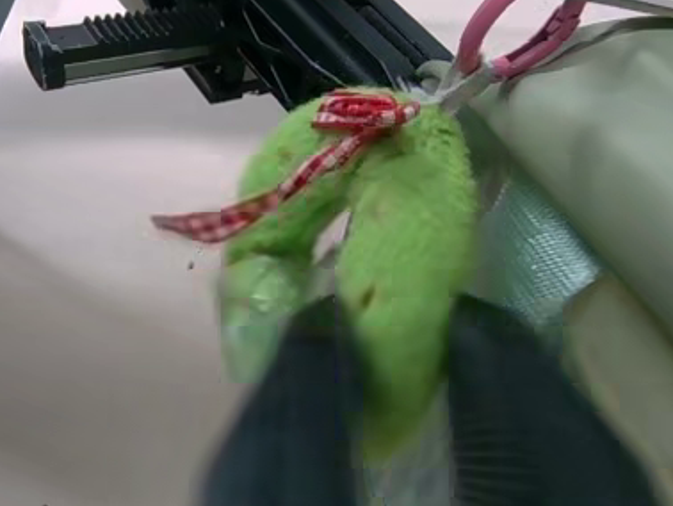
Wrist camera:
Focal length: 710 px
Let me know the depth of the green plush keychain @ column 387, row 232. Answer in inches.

Roughly 3.6 inches

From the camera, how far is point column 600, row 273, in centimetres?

Roughly 9.9 centimetres

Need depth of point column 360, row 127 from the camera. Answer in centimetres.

Roughly 9.7 centimetres

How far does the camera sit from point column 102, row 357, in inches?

Roughly 10.1 inches

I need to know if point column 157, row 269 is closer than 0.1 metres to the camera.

No

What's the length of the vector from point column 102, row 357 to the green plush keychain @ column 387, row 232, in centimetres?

Roughly 19.5 centimetres

